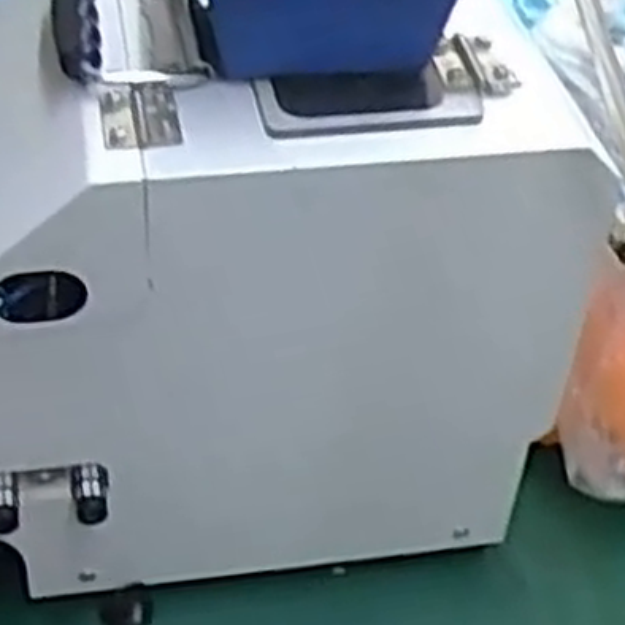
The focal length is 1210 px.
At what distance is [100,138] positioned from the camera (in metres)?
0.48

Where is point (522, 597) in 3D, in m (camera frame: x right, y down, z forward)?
(0.115, 0.156, 0.689)

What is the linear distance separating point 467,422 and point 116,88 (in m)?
0.24

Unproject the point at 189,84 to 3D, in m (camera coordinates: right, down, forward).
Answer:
(-0.052, -0.096, 0.505)

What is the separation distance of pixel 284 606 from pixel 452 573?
9.6cm

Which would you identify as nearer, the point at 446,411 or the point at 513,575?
the point at 446,411

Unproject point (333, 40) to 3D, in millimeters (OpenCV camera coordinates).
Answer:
(9, -111, 493)

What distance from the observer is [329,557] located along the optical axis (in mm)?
654

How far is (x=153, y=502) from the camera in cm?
60.1

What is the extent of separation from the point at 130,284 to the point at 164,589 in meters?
0.22

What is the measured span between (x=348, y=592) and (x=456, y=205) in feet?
0.87

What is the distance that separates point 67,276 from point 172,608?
0.785 ft

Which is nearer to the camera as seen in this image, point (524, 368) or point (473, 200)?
point (473, 200)

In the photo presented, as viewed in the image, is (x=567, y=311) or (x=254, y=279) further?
(x=567, y=311)

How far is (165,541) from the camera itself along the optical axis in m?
0.62

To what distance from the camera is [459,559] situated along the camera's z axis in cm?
69.2

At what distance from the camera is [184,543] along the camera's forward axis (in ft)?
2.06

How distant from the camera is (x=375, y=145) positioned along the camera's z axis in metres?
0.49

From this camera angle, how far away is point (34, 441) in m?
0.56

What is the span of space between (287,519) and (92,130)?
0.24 m

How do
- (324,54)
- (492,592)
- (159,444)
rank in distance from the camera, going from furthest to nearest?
(492,592) > (159,444) > (324,54)

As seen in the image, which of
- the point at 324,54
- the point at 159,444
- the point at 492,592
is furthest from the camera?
the point at 492,592

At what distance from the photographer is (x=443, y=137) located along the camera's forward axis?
0.49m
